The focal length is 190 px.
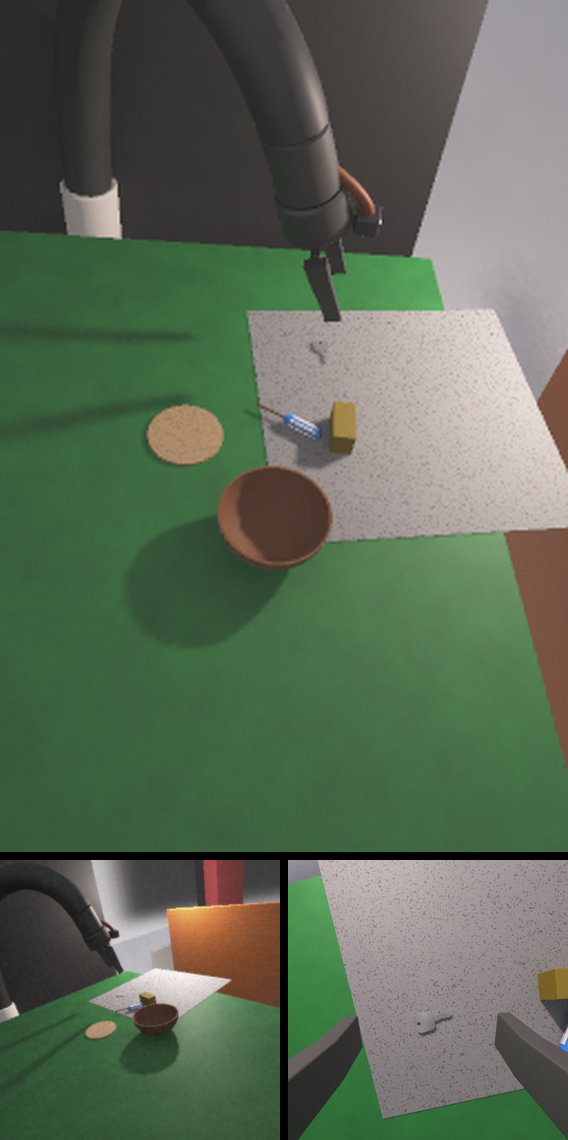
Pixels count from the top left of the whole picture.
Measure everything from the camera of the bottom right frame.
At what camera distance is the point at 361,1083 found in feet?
0.736

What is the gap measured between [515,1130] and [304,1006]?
0.285m

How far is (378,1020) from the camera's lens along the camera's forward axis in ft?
0.730

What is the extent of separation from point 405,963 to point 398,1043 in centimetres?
9.4

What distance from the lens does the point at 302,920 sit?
9.15 inches

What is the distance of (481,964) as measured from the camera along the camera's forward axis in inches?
8.44

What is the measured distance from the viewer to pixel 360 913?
226 millimetres

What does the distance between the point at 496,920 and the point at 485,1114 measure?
0.217m

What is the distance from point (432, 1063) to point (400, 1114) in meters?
0.071

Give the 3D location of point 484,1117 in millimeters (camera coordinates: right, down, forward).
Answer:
(63, 131, 213)

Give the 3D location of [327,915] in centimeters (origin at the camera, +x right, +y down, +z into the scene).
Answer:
(-12.3, -10.4, 23.0)

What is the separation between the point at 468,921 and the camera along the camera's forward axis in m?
0.216

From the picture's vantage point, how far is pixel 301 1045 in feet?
0.757

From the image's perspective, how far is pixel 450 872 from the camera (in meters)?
0.218
